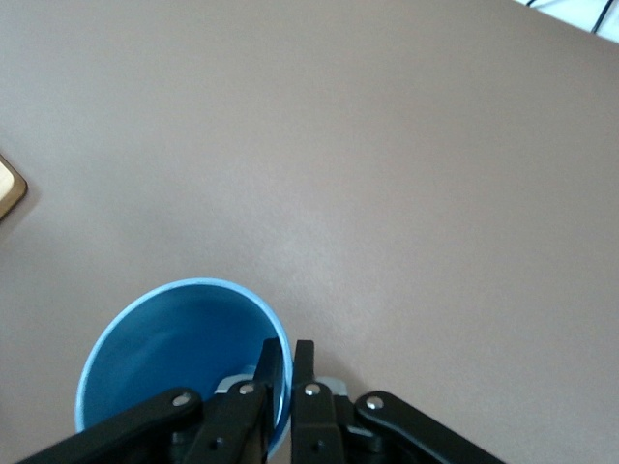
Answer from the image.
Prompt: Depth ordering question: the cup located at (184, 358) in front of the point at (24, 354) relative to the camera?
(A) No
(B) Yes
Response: B

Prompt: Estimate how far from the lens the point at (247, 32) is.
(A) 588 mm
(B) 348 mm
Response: B

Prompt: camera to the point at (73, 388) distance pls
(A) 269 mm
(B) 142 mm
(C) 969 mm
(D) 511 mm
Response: A

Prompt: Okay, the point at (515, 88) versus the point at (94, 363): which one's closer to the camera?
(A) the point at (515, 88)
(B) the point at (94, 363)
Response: B

